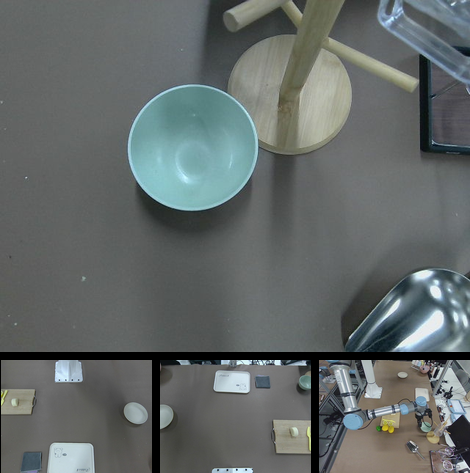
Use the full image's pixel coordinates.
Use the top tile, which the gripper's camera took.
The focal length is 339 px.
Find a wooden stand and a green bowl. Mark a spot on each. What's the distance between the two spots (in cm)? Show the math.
Wooden stand: at (294, 96), depth ~ 38.5 cm
Green bowl: at (192, 147), depth ~ 39.6 cm
Difference across the image ~ 12.9 cm
Depth difference = 39.6 - 38.5 = 1.1 cm
Straight-line distance = sqrt(difference across the image**2 + depth difference**2) = sqrt(12.9**2 + 1.1**2) = 12.9 cm
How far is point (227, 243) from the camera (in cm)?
38.8
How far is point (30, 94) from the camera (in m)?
0.416
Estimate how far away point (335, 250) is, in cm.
38.6
